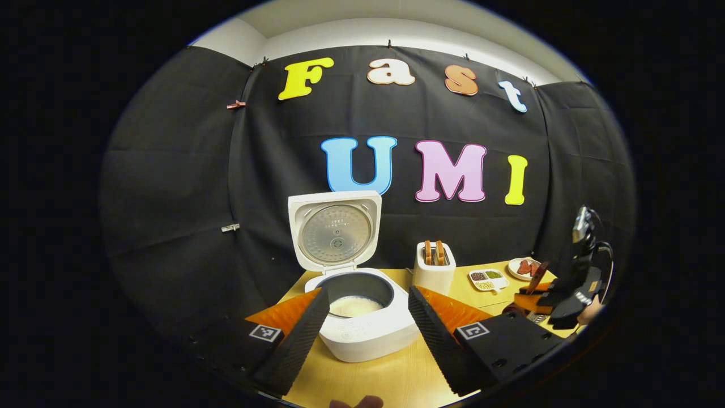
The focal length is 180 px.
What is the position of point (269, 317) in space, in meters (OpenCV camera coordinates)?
(-0.060, 0.078, 0.083)

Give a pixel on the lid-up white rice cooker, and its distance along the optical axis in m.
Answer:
(362, 317), 0.277 m

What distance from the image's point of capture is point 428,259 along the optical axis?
0.537 meters

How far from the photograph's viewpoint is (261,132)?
0.713 metres

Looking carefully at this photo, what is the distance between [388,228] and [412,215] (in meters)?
0.125

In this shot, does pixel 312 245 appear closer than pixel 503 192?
Yes

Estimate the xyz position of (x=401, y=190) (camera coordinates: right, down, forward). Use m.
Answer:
(0.161, -0.088, 0.776)

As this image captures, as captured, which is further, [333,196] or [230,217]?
[230,217]

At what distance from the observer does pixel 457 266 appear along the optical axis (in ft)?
2.669

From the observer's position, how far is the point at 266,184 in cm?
77.6

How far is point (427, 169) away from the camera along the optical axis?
739 millimetres

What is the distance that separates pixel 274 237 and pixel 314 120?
67.5cm

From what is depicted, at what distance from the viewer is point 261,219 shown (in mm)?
805

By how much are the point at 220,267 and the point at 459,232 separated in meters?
1.191

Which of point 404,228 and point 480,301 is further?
point 404,228

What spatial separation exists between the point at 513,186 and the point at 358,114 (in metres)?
0.869

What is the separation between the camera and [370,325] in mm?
255

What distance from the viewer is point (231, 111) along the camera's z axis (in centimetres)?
62.2
